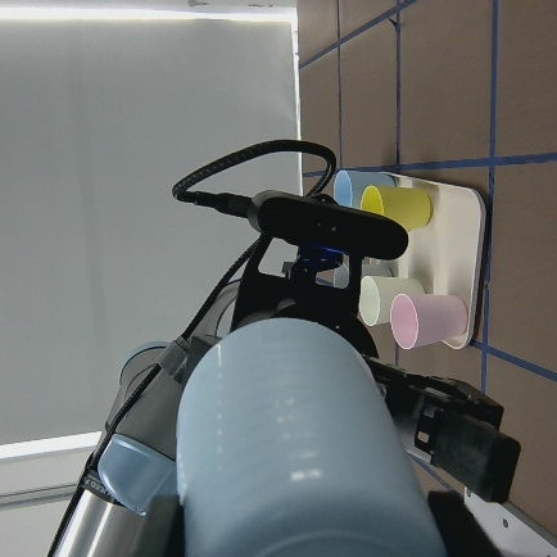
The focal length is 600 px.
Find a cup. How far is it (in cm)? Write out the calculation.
Pixel: (425, 320)
Edges: (392, 321), (467, 321)
Span in the image = 467 - 392 = 75 px
Actual span ≈ 10.3 cm
Distance = focal length × actual span / span in the image = 600 × 10.3 / 75 = 82.4 cm
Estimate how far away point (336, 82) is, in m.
1.166
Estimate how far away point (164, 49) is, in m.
2.005
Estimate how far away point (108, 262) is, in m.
2.103
